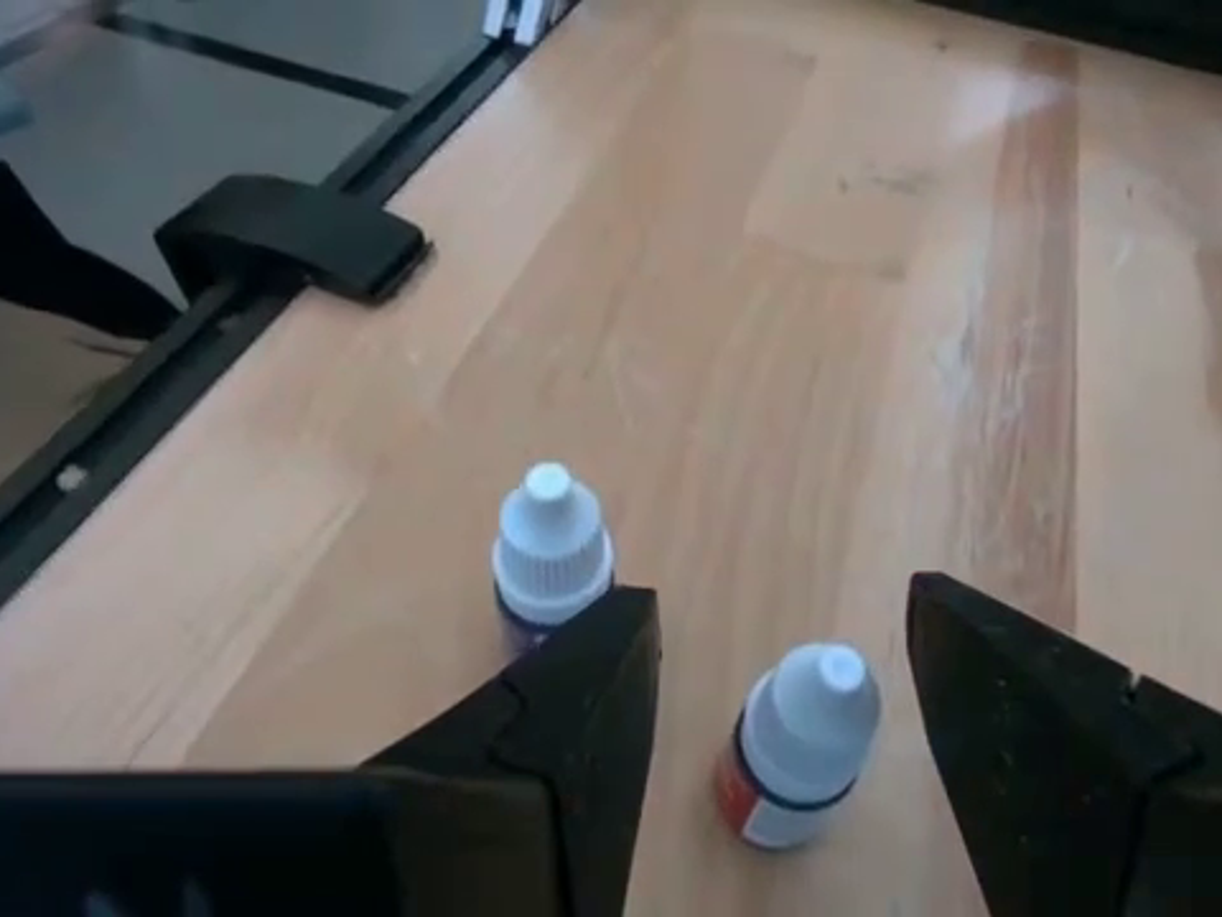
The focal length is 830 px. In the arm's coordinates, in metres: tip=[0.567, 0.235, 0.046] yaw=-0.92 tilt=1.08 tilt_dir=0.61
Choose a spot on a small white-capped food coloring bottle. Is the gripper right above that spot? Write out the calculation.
Small white-capped food coloring bottle: at (795, 739)
Going straight down, the gripper lands at: (750, 733)
Error right in the image ~ 0.001 m
Error up in the image ~ -0.016 m
Image right, in the arm's axes = (cos(yaw), sin(yaw)) = (cos(-0.92), sin(-0.92)) = (0.606, -0.796)
Image up, in the arm's axes = (-sin(yaw), cos(yaw)) = (0.796, 0.606)
Move = error right * image right + error up * image up = 0.001 * (0.606, -0.796) + (-0.016) * (0.796, 0.606) = (-0.012, -0.010) m
Goal = tip + move = (0.567, 0.235) + (-0.012, -0.010) = (0.555, 0.225) m
Distance to move = sqrt((-0.012)**2 + (-0.010)**2) = 0.016 m
Lined up (within 0.02 m)? 0.016 < 0.02, so yes
